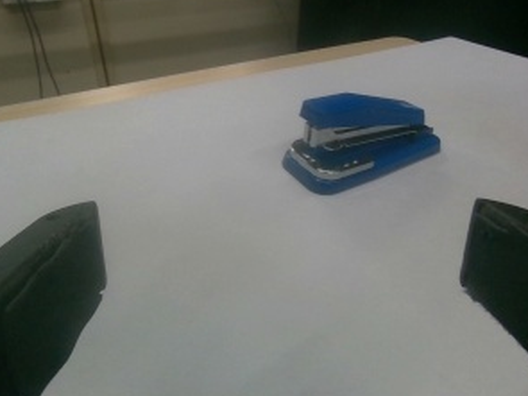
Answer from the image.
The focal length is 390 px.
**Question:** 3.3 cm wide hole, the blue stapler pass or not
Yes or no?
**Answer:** no

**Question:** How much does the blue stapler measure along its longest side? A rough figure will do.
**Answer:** 12 cm.

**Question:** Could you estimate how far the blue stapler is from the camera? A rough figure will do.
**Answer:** It's 30 cm away.

